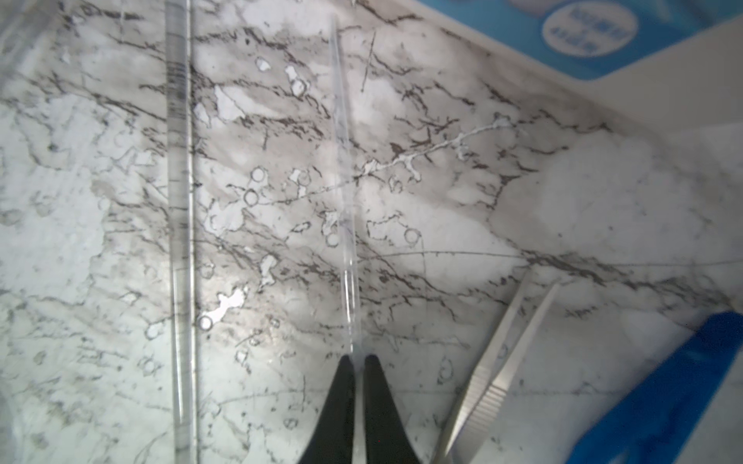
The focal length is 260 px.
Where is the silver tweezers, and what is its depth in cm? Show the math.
Pixel: (465, 432)
Endpoints: (476, 364), (511, 381)
Size in pixels = √((511 - 476)² + (381 - 364)²) = 39 px
Real size ≈ 1.5 cm
Depth = focal length × real size / size in pixels = 260 × 1.5 / 39 = 10.0 cm
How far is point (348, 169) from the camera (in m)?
0.094
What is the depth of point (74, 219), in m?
0.094
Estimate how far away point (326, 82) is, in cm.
9.2
